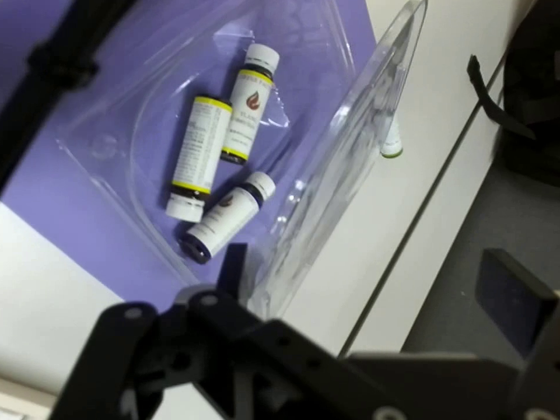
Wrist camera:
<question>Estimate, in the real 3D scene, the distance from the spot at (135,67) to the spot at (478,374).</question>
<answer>0.231 meters</answer>
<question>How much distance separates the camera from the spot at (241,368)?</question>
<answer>0.094 meters</answer>
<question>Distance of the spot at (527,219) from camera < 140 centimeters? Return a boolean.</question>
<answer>true</answer>
